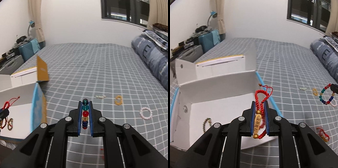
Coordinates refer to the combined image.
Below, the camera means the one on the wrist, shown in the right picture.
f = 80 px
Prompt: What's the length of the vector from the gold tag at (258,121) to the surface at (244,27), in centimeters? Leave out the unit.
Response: 129.1

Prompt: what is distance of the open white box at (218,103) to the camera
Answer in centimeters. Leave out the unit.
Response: 31.3

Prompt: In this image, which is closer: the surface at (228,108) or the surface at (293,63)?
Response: surface at (228,108)

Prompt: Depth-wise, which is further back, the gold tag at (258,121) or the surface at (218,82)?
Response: surface at (218,82)

